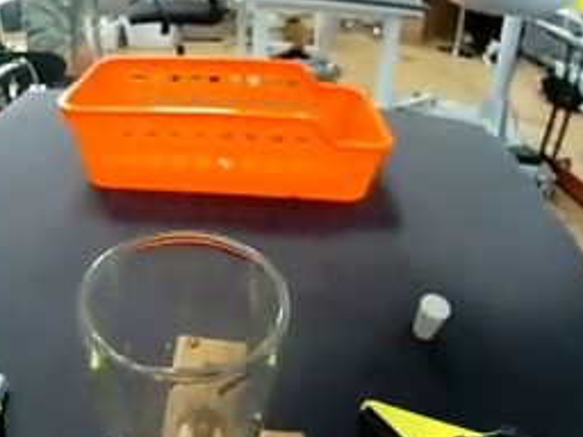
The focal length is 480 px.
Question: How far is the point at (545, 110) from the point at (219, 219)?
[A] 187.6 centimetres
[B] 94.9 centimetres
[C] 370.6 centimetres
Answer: [C] 370.6 centimetres

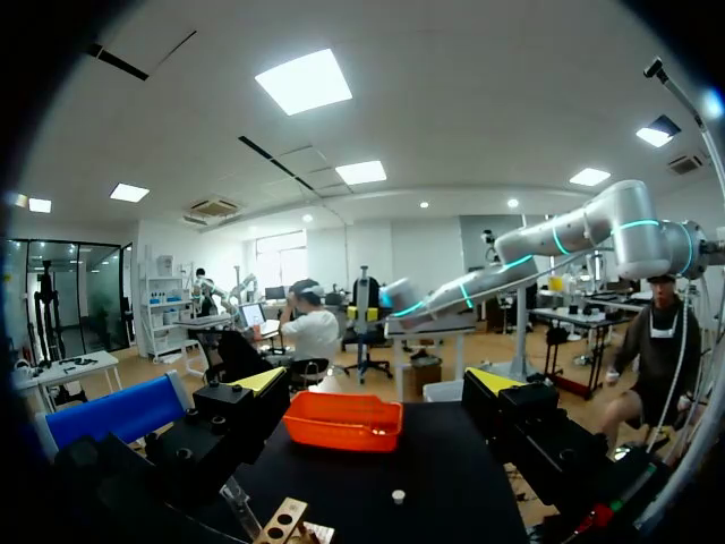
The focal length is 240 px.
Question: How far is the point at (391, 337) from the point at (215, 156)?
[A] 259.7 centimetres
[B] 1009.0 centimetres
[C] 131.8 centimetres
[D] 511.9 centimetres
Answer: [A] 259.7 centimetres

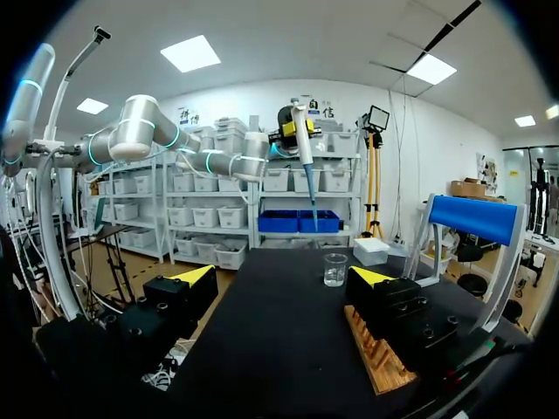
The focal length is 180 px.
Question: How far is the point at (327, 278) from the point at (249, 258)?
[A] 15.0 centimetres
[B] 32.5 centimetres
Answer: [B] 32.5 centimetres

